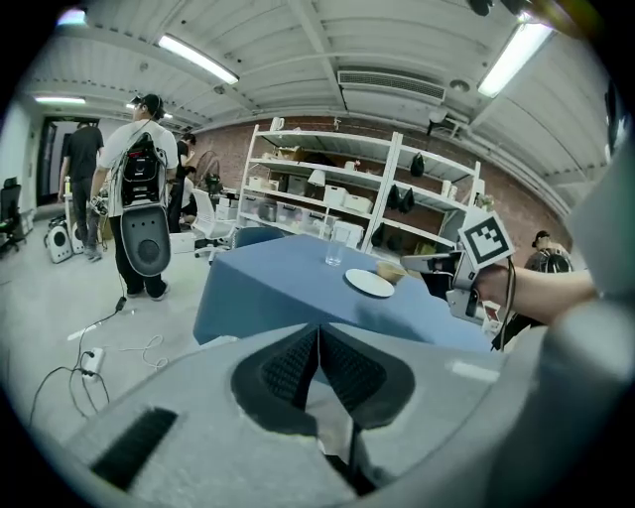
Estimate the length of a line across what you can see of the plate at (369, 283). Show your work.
Real size ≈ 15.0 cm
Edges: (347, 272), (392, 294)
Size in pixels = sqrt((392 - 347)^2 + (294 - 272)^2) = 50 px
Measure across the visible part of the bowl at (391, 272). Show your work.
Real size ≈ 9.6 cm
Edges: (377, 263), (401, 278)
Size in pixels = sqrt((401 - 377)^2 + (278 - 263)^2) = 28 px
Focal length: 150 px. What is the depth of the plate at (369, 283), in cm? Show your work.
Depth = focal length * real size / size in pixels = 150 * 15.0 / 50 = 45.0 cm
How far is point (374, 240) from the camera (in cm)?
154.9
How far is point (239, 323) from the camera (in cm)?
32.5
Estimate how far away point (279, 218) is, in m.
1.980
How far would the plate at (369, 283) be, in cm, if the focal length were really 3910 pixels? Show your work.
Depth = focal length * real size / size in pixels = 3910 * 15.0 / 50 = 1173.0 cm
